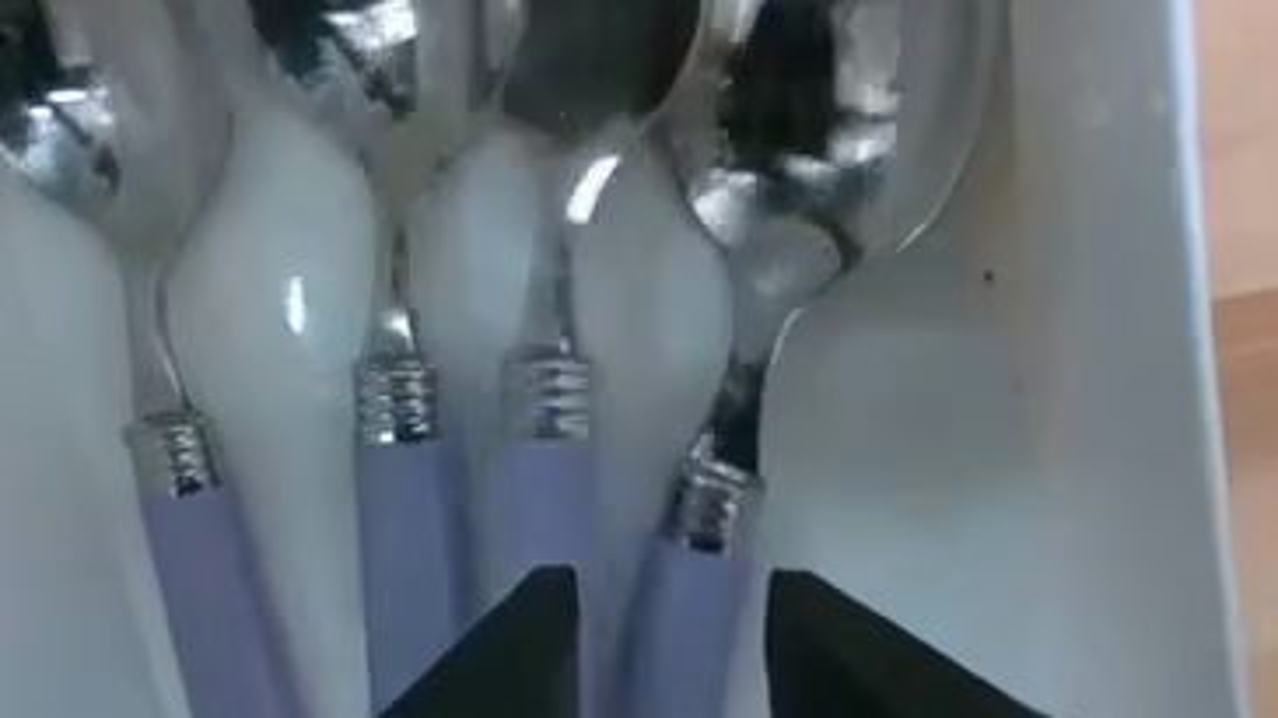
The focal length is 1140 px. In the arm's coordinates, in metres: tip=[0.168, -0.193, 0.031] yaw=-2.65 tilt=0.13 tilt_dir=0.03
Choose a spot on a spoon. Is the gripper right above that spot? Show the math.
Spoon: at (64, 8)
Going straight down, the gripper lands at: (682, 496)
Error right in the image ~ -0.076 m
Error up in the image ~ 0.059 m
Image right, in the arm's axes = (cos(yaw), sin(yaw)) = (cos(-2.65), sin(-2.65)) = (-0.882, -0.472)
Image up, in the arm's axes = (-sin(yaw), cos(yaw)) = (0.472, -0.882)
Move = error right * image right + error up * image up = -0.076 * (-0.882, -0.472) + 0.059 * (0.472, -0.882) = (0.095, -0.016) m
Target = tip + move = (0.168, -0.193) + (0.095, -0.016) = (0.263, -0.209) m
Distance to move = sqrt(0.095**2 + (-0.016)**2) = 0.096 m
Lined up (within 0.02 m)? 0.096 >= 0.02, so no
